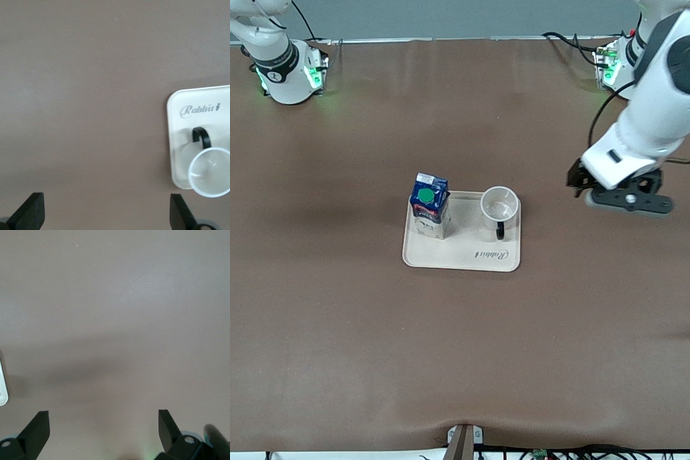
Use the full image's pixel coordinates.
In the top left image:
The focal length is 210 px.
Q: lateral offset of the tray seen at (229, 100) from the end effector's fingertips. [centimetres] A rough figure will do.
Around 25 cm right.
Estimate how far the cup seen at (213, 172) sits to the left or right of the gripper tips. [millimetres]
For the cup seen at (213, 172): 217 mm right.
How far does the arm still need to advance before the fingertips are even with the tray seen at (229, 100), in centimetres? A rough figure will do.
Close to 31 cm.
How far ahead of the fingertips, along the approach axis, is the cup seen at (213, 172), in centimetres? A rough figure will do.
Around 30 cm forward.
